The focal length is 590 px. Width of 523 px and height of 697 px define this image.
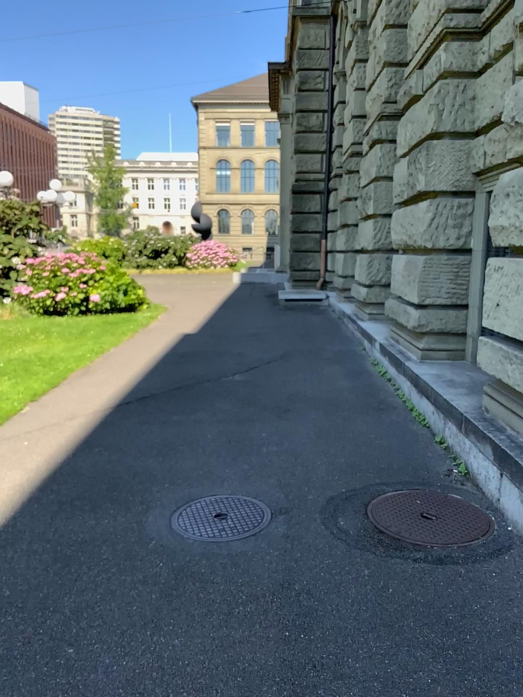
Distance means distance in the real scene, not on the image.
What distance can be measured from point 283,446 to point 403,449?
0.84 metres

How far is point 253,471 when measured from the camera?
12.3 ft

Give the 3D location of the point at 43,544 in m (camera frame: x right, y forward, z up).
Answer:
(-1.07, 2.88, -1.00)

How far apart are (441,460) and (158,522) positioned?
1922 millimetres

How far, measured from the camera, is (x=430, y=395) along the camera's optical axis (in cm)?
446

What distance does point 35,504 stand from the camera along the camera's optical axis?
333 cm

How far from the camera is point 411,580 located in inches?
99.9

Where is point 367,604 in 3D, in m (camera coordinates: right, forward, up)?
(0.44, 2.37, -1.07)

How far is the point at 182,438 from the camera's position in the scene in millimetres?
4344

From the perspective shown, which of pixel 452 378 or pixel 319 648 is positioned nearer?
pixel 319 648

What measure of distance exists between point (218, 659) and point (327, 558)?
78 centimetres

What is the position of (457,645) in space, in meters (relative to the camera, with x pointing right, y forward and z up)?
(0.72, 2.15, -1.12)

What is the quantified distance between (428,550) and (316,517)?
0.61 metres

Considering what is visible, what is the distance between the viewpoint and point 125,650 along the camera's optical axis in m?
2.15

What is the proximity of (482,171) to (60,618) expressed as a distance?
432cm

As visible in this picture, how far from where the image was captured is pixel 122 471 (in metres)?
3.77

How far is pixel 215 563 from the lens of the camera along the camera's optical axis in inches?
106

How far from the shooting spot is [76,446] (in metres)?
4.20

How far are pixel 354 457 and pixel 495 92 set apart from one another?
9.91ft
